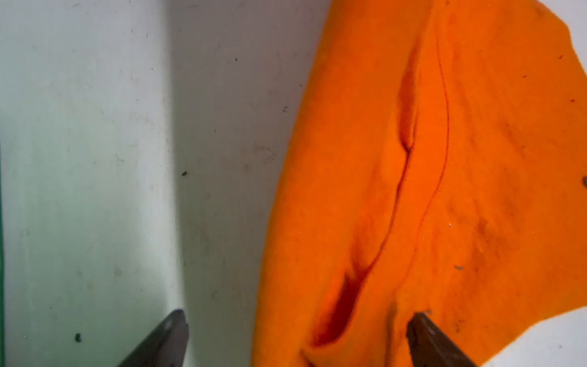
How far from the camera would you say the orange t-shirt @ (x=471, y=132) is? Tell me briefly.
Roughly 12.9cm from the viewpoint.

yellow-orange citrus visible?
No

